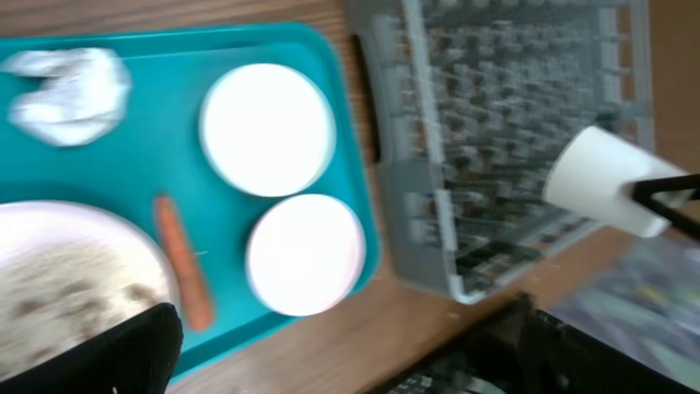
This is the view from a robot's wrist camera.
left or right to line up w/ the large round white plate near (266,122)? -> Hmm, left.
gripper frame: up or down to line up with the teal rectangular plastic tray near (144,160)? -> Go down.
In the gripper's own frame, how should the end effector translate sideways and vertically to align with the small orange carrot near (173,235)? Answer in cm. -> The gripper should go 15.7 cm left and 9.5 cm down.
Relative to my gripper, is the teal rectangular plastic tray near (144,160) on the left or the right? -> Going by the photo, left.
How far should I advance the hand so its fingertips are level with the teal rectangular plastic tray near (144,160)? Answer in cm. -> About 22.4 cm, forward only.
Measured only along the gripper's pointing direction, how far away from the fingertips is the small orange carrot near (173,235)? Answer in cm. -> Roughly 19.4 cm.
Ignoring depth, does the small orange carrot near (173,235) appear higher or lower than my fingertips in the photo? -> In the photo, the small orange carrot near (173,235) appears higher than the fingertips.
